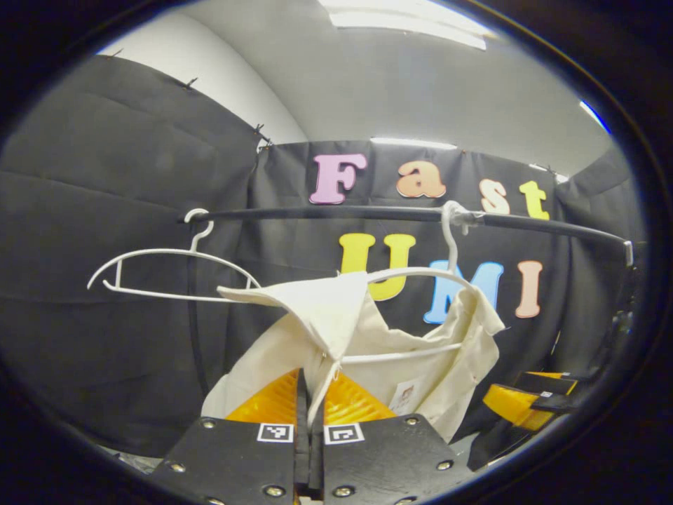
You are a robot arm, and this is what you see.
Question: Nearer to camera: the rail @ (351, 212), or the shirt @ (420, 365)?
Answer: shirt

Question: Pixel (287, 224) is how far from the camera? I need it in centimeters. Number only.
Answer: 116.5

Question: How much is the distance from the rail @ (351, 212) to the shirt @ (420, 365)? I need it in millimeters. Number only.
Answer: 230

